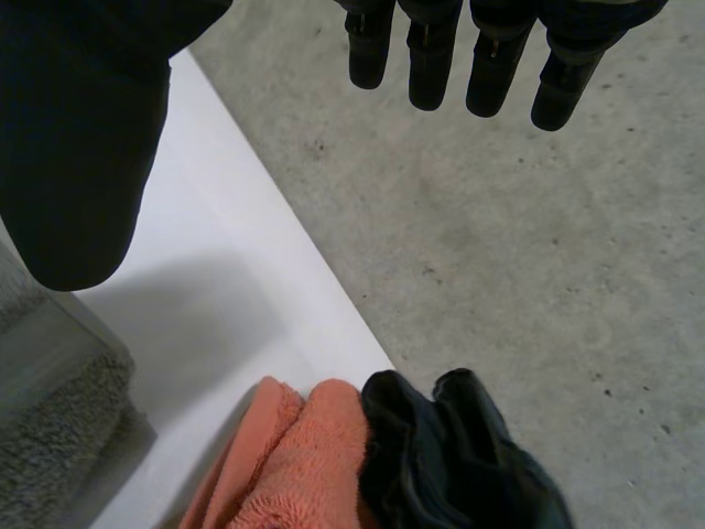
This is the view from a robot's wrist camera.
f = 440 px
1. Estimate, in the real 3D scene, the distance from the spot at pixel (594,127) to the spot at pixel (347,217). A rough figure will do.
12in
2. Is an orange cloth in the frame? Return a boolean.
true
